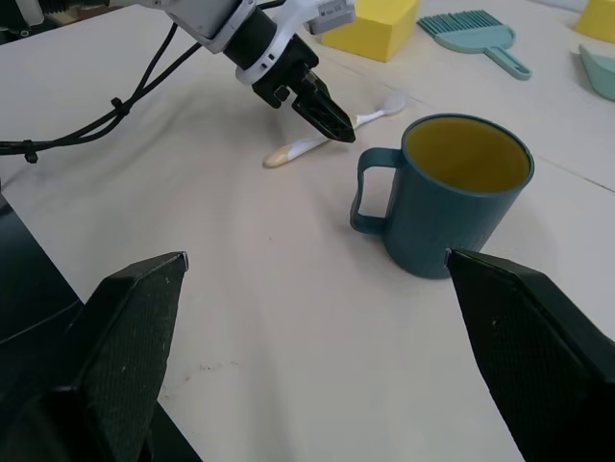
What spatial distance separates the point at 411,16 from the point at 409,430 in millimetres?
511

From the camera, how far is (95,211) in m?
0.327

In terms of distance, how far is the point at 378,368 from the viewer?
24.1 centimetres

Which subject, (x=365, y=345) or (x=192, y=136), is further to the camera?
(x=192, y=136)

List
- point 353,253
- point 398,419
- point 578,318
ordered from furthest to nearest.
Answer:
1. point 353,253
2. point 398,419
3. point 578,318

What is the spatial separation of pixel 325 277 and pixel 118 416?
227 millimetres

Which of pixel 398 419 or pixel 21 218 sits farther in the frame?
pixel 21 218

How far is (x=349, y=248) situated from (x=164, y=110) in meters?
0.264

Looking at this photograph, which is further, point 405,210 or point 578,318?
point 405,210

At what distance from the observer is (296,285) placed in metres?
0.279

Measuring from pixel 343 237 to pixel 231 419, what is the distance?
0.156 metres

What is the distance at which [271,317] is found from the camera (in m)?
0.264

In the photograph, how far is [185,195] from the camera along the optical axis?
0.337 meters

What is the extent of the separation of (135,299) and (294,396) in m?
0.185

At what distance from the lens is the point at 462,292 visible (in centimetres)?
9.4

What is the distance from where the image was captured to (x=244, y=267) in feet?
0.949

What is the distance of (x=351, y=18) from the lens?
327mm

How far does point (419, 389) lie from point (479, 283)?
0.175m

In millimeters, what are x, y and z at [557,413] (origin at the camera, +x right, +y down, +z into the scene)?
(42, 30, 61)

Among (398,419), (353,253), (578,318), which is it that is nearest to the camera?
(578,318)

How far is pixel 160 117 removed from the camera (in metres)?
0.405

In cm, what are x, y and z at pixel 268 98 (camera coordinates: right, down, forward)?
(-3.0, -11.8, 33.8)

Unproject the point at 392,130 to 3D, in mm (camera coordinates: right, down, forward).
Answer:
(98, -107, 404)
